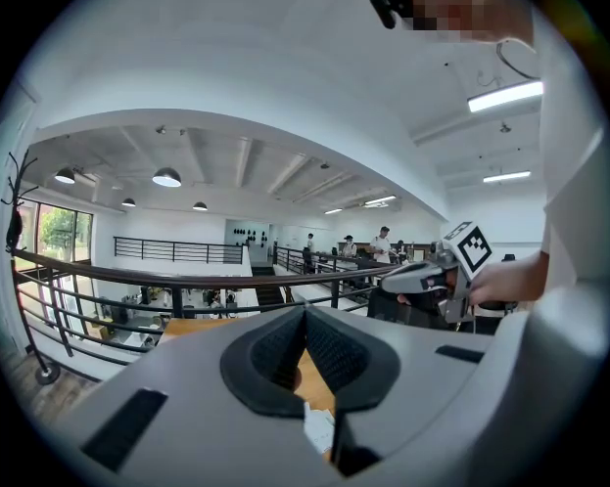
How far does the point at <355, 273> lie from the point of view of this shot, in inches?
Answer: 60.2 inches
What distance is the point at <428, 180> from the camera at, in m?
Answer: 2.690 metres
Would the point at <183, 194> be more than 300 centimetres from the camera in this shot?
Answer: Yes
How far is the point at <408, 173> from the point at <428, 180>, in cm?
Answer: 119.3 centimetres
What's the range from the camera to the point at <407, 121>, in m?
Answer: 1.970 metres
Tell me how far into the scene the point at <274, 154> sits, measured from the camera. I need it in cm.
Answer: 369.2 centimetres
